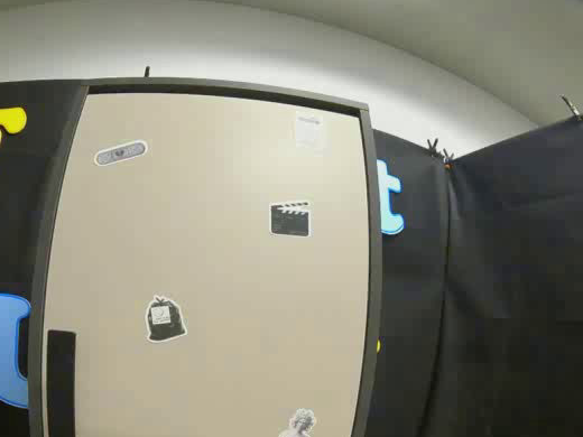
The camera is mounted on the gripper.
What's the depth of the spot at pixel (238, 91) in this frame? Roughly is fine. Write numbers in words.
Forty-six centimetres
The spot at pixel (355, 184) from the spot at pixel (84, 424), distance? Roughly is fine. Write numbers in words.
Forty-four centimetres
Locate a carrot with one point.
Carrot not visible
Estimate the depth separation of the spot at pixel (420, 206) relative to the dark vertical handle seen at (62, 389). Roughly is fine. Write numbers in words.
Eighty-one centimetres
